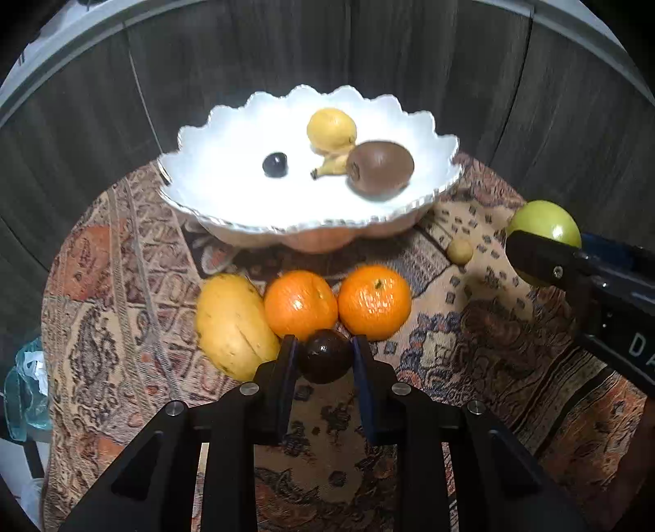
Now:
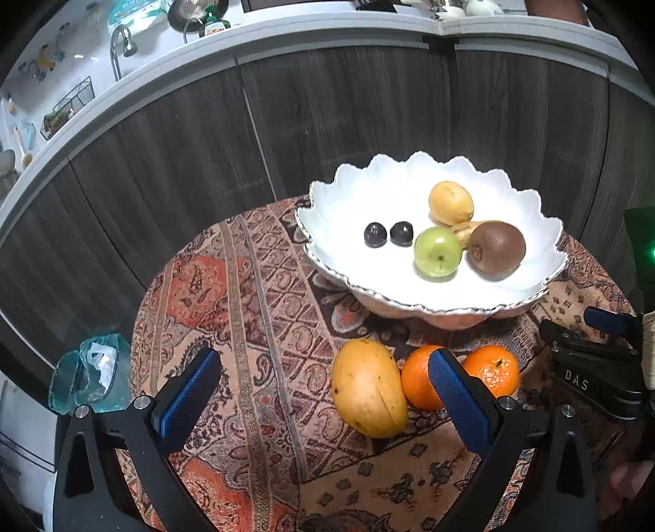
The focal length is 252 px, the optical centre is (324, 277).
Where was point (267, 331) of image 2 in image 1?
[144, 286]
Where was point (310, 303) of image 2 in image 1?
[182, 250]
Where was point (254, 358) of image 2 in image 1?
[134, 317]
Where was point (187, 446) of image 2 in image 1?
[96, 424]
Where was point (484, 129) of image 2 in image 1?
[383, 64]
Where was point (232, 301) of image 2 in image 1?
[114, 265]
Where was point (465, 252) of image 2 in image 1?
[345, 176]
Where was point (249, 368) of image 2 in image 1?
[131, 328]
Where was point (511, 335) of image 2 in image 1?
[403, 256]
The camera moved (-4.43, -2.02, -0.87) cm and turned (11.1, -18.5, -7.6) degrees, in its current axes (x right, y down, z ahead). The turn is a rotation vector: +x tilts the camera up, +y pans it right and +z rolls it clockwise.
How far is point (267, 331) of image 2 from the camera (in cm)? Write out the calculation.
In image 1: (144, 286)
Lens distortion: too large to triangulate
Depth ≈ 23.1 cm
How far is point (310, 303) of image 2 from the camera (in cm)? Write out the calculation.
In image 1: (182, 250)
Lens distortion: too large to triangulate
Depth ≈ 24.8 cm
